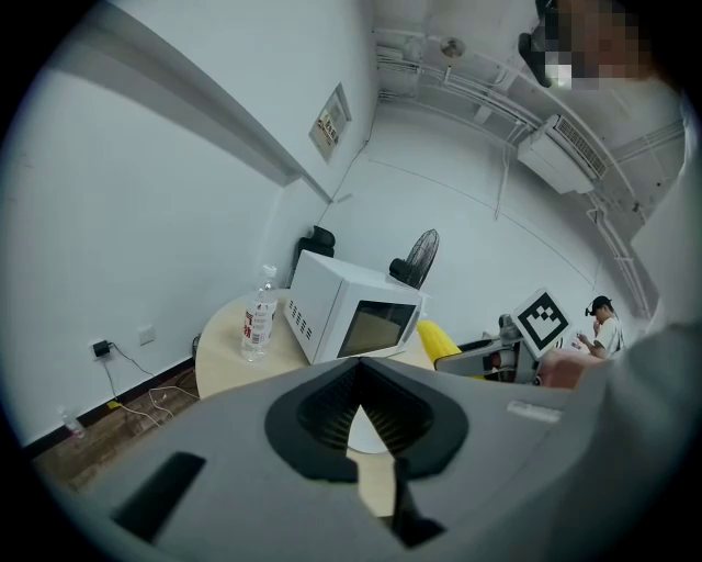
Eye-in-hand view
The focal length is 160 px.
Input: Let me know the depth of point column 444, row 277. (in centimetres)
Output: Approx. 167.6 centimetres.
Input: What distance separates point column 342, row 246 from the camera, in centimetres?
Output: Approx. 179.5 centimetres.
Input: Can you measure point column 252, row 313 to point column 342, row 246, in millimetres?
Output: Approx. 1553 millimetres.
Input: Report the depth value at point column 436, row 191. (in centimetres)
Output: Approx. 160.1 centimetres.
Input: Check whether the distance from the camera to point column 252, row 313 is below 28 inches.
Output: Yes.
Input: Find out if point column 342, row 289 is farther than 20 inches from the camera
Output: No.
